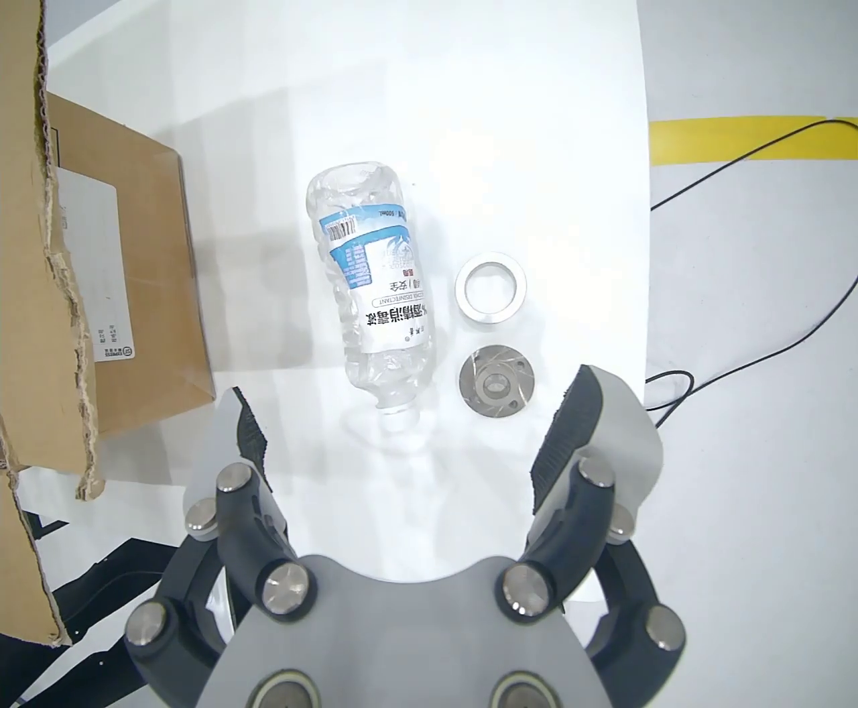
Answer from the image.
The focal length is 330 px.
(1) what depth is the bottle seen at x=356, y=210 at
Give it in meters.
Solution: 0.201
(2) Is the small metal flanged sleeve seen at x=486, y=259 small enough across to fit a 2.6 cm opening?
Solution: no
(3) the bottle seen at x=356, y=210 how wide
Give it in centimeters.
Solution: 6.3
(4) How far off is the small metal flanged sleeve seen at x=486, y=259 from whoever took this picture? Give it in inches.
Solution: 9.2
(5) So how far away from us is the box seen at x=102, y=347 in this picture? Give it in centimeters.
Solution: 22.6
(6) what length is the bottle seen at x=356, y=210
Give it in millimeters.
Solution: 206
